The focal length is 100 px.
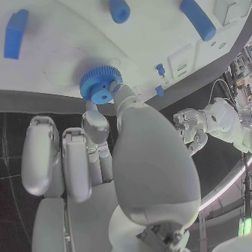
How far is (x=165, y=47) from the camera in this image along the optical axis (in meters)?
0.136

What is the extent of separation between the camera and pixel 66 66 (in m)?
0.102

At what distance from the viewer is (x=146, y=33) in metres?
0.095

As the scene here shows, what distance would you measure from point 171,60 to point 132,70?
0.079 meters

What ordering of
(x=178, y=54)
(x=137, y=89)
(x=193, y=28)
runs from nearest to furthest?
1. (x=193, y=28)
2. (x=178, y=54)
3. (x=137, y=89)

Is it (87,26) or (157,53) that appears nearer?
(87,26)

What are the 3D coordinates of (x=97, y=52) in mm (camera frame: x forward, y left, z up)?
(107, 33, 71)

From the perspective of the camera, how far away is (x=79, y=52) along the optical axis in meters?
0.094

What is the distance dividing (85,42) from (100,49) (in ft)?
0.071

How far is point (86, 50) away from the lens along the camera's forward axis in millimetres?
96

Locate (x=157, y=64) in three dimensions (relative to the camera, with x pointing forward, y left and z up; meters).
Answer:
(0.178, -0.062, 0.094)

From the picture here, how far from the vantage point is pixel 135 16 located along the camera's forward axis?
70mm

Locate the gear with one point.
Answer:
(100, 84)

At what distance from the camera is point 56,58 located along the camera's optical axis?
0.085 m

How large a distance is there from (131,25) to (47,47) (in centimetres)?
8.4

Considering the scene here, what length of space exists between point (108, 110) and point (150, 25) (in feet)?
0.829

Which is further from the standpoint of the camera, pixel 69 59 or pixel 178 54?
pixel 178 54

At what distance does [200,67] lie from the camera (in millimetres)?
253
